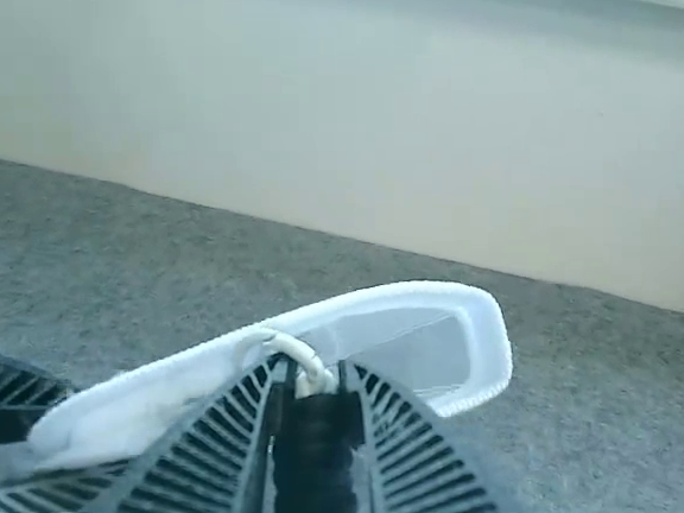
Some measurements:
camera range to pixel 375,57	0.434 meters
pixel 596,265–pixel 141,488 distance	0.488 meters
pixel 551,363 to pixel 323,172 straight line	0.254 meters
estimated 3D distance, pixel 375,57 to pixel 426,5	0.054 meters
shallower of pixel 551,363 and pixel 141,488	pixel 141,488
depth at pixel 596,265	0.489 meters
